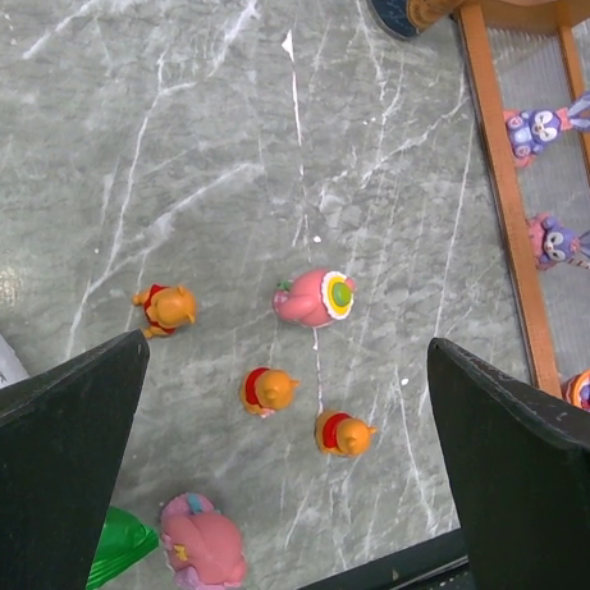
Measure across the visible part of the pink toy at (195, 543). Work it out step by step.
Real size ≈ 4.2 cm
Edge pixels: (166, 549), (240, 535)
Size in the image = √((240 − 166)² + (549 − 535)²) = 75 px
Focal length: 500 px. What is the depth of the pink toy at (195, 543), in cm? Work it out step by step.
Distance from the camera = focal length × real size / size in the image = 500 × 4.2 / 75 = 28.0 cm
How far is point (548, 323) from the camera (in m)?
0.532
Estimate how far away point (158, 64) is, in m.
0.349
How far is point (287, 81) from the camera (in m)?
0.402
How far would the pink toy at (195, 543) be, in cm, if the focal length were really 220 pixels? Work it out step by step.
Distance from the camera = focal length × real size / size in the image = 220 × 4.2 / 75 = 12.3 cm
